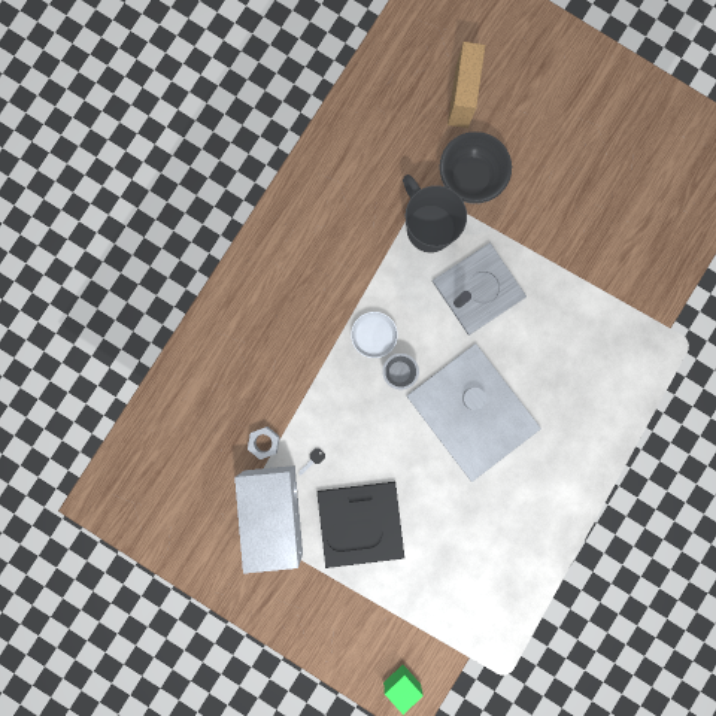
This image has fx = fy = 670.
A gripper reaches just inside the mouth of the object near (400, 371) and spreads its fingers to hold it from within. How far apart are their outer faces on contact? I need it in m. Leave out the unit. 0.042
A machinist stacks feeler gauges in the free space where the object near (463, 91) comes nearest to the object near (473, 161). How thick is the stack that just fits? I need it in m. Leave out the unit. 0.019
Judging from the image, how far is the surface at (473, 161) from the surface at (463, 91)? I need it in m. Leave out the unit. 0.099
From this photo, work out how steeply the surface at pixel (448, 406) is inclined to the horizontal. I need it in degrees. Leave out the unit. 0
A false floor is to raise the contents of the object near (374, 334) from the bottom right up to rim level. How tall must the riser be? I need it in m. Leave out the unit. 0.011
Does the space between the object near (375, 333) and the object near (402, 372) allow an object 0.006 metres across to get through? Yes.
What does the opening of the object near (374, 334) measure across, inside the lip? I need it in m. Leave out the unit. 0.061
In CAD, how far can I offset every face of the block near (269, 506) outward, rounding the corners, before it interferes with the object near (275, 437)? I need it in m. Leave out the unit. 0.014
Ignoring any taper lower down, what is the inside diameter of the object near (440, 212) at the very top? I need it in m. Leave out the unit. 0.078
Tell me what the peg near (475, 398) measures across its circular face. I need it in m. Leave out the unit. 0.030
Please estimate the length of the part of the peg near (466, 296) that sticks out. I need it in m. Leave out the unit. 0.063
